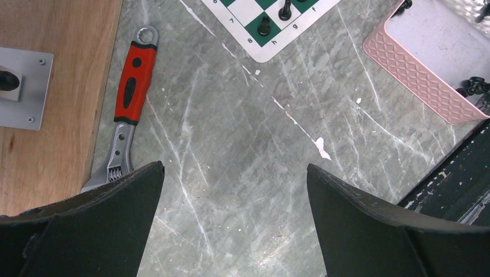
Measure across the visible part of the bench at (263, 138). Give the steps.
Real span ~ 48.7 cm
Opposite edges: (97, 138), (460, 138)
Span in pixels = 460 - 97 = 363 px
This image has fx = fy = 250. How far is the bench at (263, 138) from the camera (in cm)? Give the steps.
Depth = focal length * real span / span in pixels = 250 * 48.7 / 363 = 33.5 cm
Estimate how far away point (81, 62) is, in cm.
32.0
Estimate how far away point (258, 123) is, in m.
0.332
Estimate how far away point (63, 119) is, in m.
0.314
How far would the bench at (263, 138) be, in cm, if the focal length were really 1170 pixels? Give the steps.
Depth = focal length * real span / span in pixels = 1170 * 48.7 / 363 = 157.0 cm
